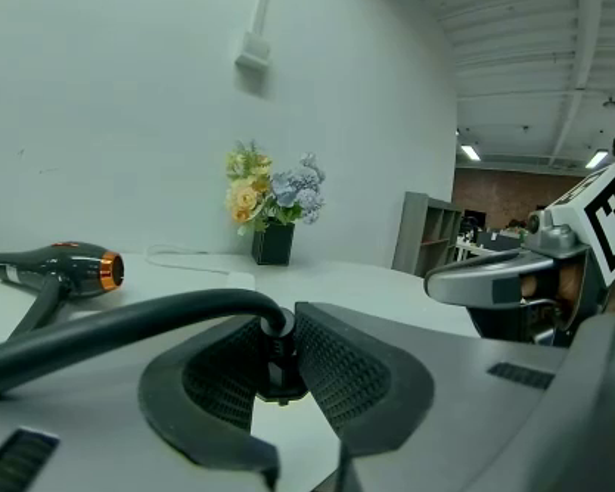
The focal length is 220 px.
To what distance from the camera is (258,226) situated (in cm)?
52.4

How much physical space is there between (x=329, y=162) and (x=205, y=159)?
1.527 feet

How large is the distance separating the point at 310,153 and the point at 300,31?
1.712 ft

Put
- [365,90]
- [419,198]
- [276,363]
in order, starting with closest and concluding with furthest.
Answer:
[276,363] → [365,90] → [419,198]

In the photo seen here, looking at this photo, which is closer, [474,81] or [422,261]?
[422,261]

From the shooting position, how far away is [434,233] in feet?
4.655

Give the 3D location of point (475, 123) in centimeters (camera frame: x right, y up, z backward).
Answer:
(331.1, 215.4, -338.3)

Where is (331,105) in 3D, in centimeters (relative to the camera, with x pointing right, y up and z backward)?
(10.2, 52.2, -73.1)

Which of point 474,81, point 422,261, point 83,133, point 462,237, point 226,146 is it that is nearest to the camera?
point 83,133

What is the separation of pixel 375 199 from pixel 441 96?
1.251 metres

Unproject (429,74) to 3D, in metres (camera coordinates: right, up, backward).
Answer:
(0.938, 1.180, -1.230)

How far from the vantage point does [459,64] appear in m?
1.870

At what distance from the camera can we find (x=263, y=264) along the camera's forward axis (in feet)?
1.997

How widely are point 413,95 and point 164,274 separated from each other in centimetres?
153.5

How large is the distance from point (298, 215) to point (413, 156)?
3.617 feet

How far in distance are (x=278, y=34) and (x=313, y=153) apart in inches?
18.30

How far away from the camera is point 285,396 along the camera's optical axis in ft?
0.374

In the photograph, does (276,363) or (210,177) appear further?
(210,177)

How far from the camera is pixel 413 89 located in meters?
1.102

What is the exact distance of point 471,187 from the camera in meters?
4.791

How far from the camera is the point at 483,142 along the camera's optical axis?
3997mm

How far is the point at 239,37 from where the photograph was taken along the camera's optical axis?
447 millimetres

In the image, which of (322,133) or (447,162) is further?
(447,162)
